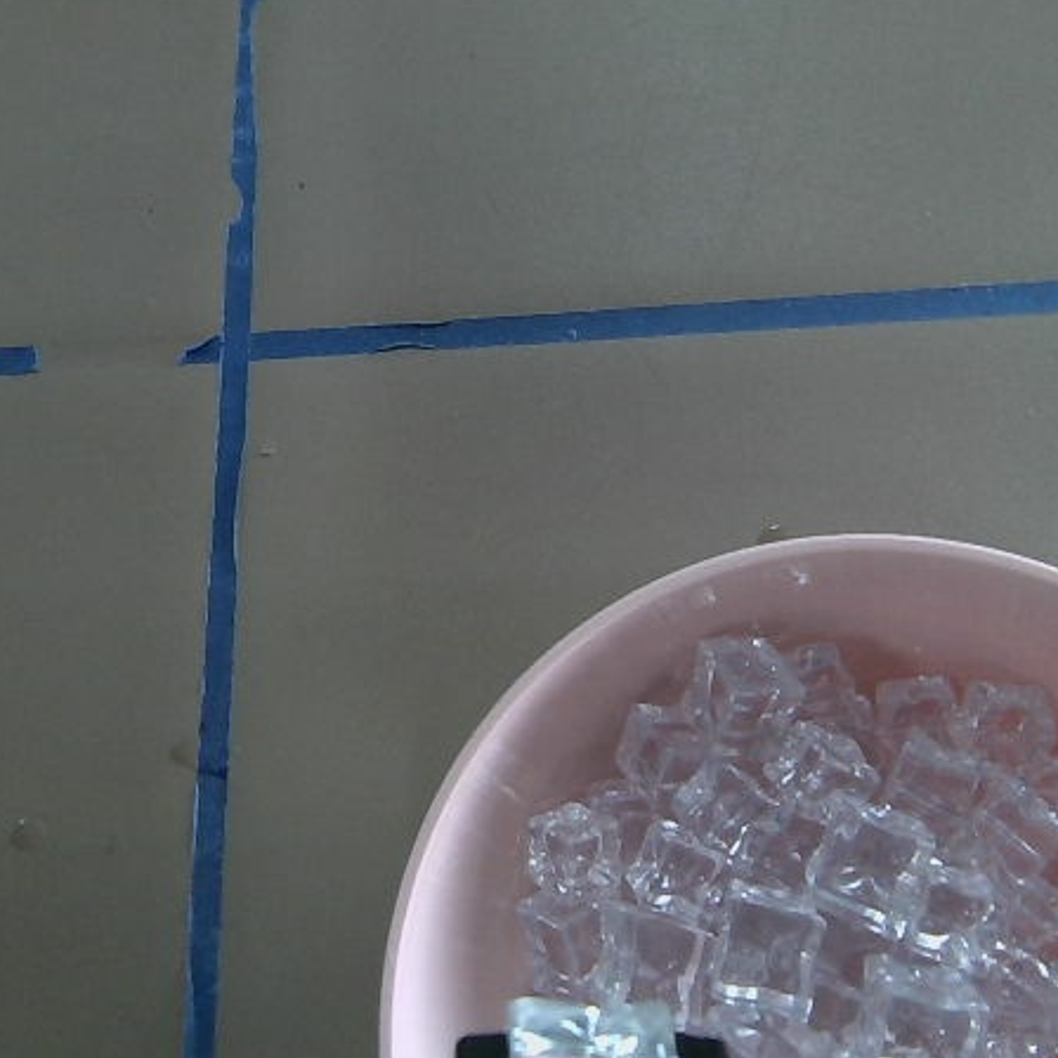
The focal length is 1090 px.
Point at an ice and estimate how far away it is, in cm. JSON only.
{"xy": [572, 839], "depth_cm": 28.3}
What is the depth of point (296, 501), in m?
0.36
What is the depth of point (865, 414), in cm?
33.7
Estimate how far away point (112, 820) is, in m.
0.34
